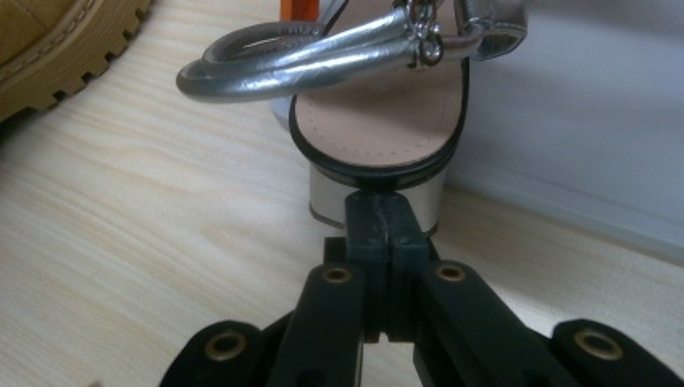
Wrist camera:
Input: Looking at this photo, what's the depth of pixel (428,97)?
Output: 9.9 cm
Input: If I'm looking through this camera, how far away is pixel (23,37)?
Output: 19.1 cm
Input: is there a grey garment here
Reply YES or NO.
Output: NO
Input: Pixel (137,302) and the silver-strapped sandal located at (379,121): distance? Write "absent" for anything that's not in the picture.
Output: 14.7 cm
